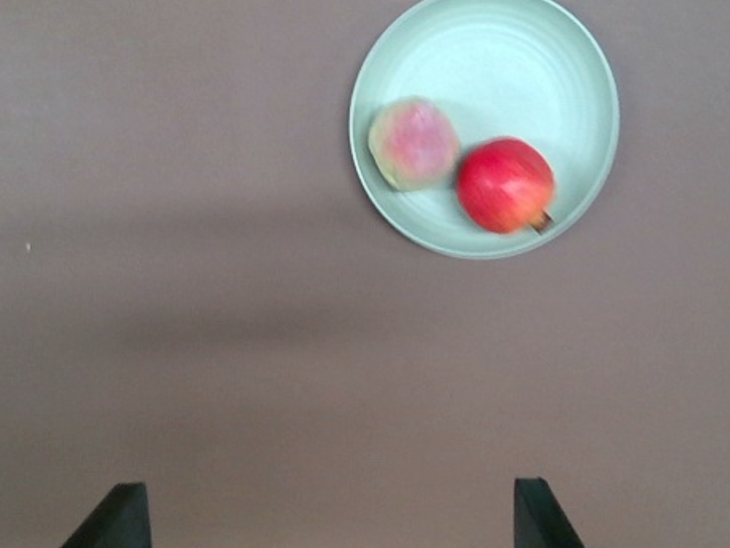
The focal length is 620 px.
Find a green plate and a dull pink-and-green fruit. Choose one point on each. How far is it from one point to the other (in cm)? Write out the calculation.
Green plate: pixel (508, 63), depth ≈ 52.8 cm
Dull pink-and-green fruit: pixel (412, 141), depth ≈ 48.2 cm
Difference in the image plane ≈ 11.4 cm
Depth difference = 52.8 - 48.2 = 4.6 cm
Total distance = √(difference in the image plane² + depth difference²) = √(11.4² + 4.6²) = 12.3 cm
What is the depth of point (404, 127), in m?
0.483
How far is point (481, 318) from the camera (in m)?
0.582
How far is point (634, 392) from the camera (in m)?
0.591
